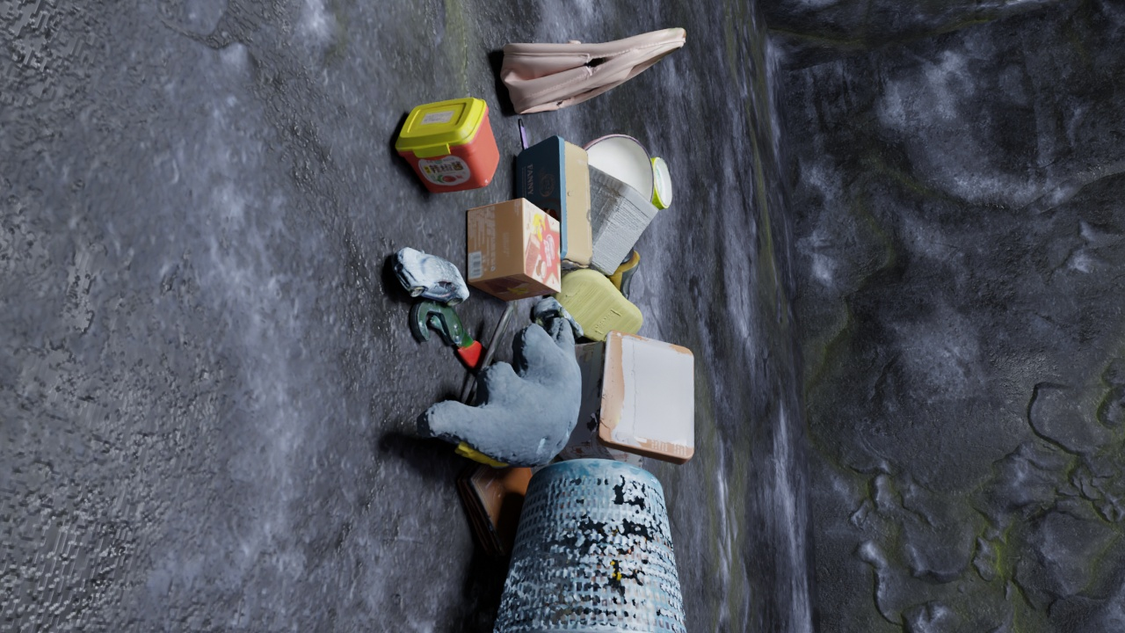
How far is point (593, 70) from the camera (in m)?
1.030
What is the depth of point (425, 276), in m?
0.805
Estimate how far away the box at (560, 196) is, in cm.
104.8
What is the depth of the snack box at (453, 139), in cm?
85.0
